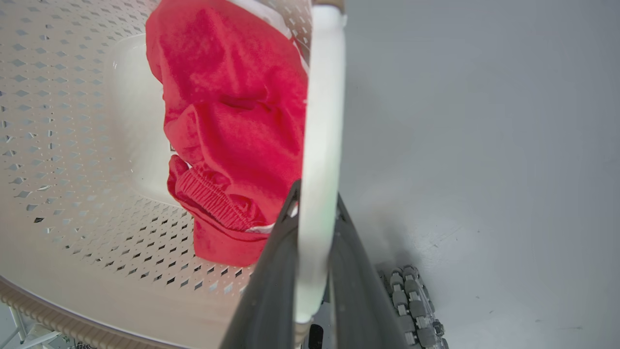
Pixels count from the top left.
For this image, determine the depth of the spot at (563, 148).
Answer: 33.9 cm.
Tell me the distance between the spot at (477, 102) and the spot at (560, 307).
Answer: 38.0 cm.
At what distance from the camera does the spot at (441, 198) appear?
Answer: 39.5 cm.
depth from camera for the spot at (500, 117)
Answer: 35.3 cm.
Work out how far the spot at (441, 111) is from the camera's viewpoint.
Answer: 37.2 cm.
